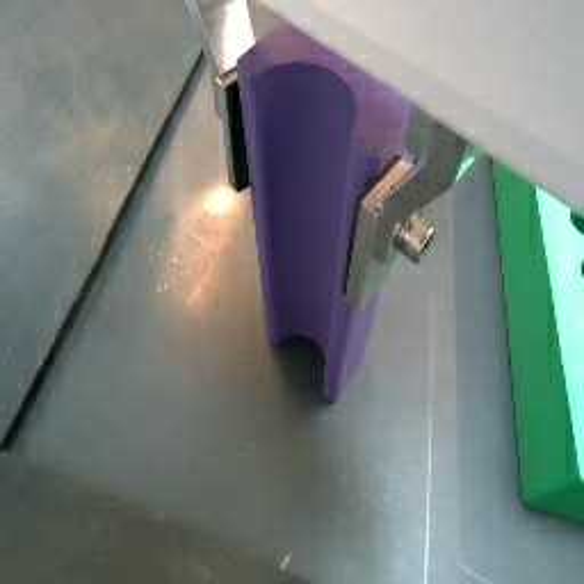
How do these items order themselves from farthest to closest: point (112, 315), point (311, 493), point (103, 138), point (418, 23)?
point (103, 138) > point (112, 315) > point (311, 493) > point (418, 23)

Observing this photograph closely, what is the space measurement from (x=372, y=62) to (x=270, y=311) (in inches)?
6.25

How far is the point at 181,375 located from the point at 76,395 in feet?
0.226

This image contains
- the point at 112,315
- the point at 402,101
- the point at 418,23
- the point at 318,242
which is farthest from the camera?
the point at 112,315

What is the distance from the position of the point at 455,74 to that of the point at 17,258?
26.6 cm

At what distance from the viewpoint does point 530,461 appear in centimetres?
19.8

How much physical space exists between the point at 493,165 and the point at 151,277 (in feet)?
0.967

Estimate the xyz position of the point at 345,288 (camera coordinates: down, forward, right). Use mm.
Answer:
(-1, 147, 25)

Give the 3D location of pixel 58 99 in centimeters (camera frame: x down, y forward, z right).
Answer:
(-11.0, 26.7, -17.2)

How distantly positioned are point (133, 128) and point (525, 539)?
353 mm

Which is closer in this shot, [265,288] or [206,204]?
[265,288]

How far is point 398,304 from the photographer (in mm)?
257

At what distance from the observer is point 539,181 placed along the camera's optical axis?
65 mm

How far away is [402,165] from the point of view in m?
0.113

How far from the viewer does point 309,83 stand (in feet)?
0.426

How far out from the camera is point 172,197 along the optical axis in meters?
0.304

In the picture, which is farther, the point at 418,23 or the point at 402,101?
the point at 402,101

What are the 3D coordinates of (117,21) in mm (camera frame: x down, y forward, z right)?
(-181, 315, -150)

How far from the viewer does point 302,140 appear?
14.5 cm

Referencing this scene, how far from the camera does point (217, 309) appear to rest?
25.7 centimetres

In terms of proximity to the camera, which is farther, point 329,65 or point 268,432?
point 268,432

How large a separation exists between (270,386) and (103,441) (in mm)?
106

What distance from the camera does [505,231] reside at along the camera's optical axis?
269 mm
